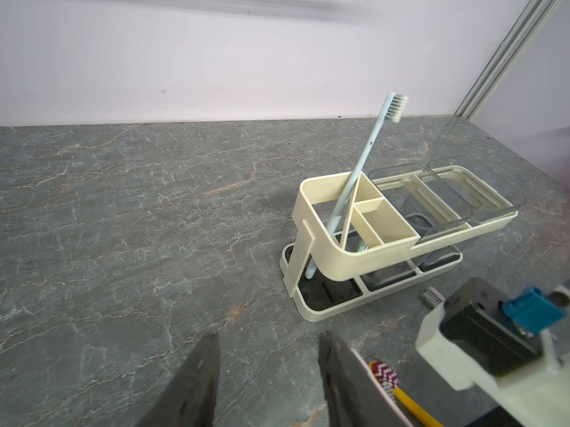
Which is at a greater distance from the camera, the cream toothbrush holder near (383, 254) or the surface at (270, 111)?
the surface at (270, 111)
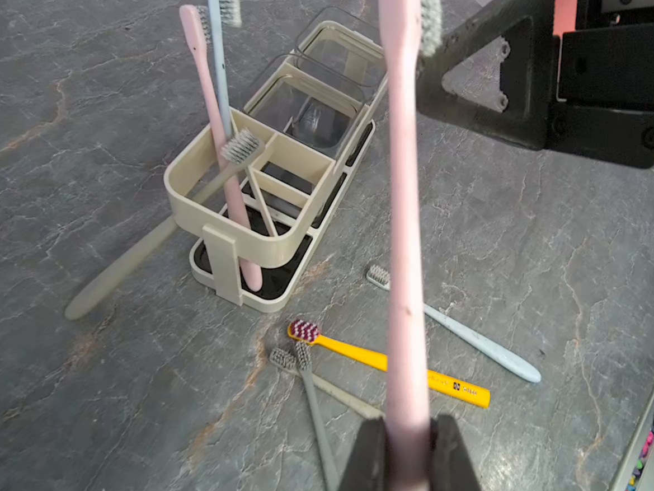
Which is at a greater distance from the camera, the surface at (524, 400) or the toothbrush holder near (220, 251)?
the surface at (524, 400)
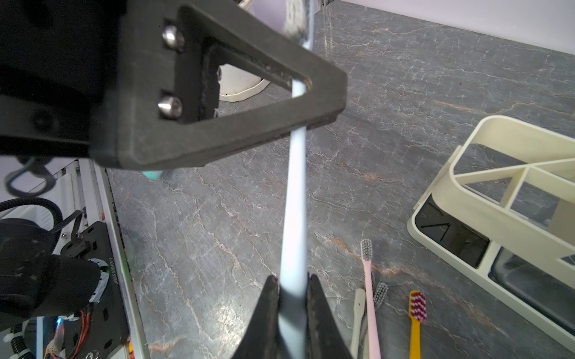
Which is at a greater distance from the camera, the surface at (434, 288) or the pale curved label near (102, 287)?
the pale curved label near (102, 287)
